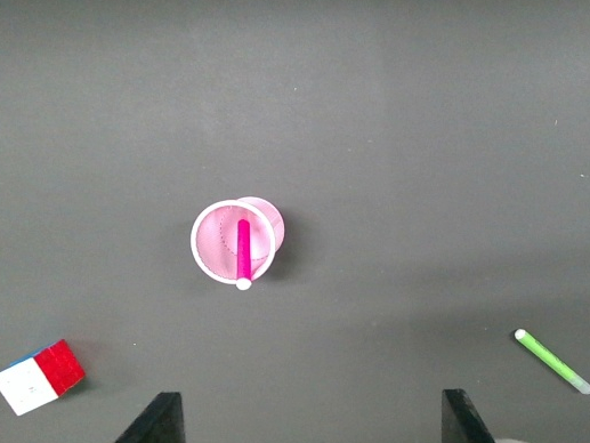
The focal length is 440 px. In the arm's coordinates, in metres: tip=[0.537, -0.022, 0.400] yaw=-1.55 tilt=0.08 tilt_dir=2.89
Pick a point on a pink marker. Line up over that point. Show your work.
Pink marker: pixel (243, 282)
Spot straight below the gripper: (341, 249)
Offset right in the picture ≈ -0.099 m
Offset up in the picture ≈ -0.016 m
Picture right, in the arm's axes = (cos(yaw), sin(yaw)) = (cos(-1.55), sin(-1.55)) = (0.021, -1.000)
Picture up, in the arm's axes = (-sin(yaw), cos(yaw)) = (1.000, 0.021)
Move = offset right × picture right + offset up × picture up = -0.099 × (0.021, -1.000) + (-0.016) × (1.000, 0.021) = (-0.018, 0.099) m
Goal = tip + move = (0.537, -0.022) + (-0.018, 0.099) = (0.519, 0.077) m
Distance to move = √((-0.018)² + 0.099²) = 0.101 m
Lined up before moving (within 0.02 m)? 0.101 ≥ 0.02, so no
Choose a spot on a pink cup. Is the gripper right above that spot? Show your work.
Pink cup: pixel (216, 225)
Spot straight below the gripper: (341, 249)
Offset right in the picture ≈ -0.144 m
Offset up in the picture ≈ 0.038 m
Picture right, in the arm's axes = (cos(yaw), sin(yaw)) = (cos(-1.55), sin(-1.55)) = (0.021, -1.000)
Picture up, in the arm's axes = (-sin(yaw), cos(yaw)) = (1.000, 0.021)
Move = offset right × picture right + offset up × picture up = -0.144 × (0.021, -1.000) + 0.038 × (1.000, 0.021) = (0.035, 0.145) m
Goal = tip + move = (0.537, -0.022) + (0.035, 0.145) = (0.572, 0.123) m
Distance to move = √(0.035² + 0.145²) = 0.149 m
Lined up (within 0.02 m)? 0.149 ≥ 0.02, so no
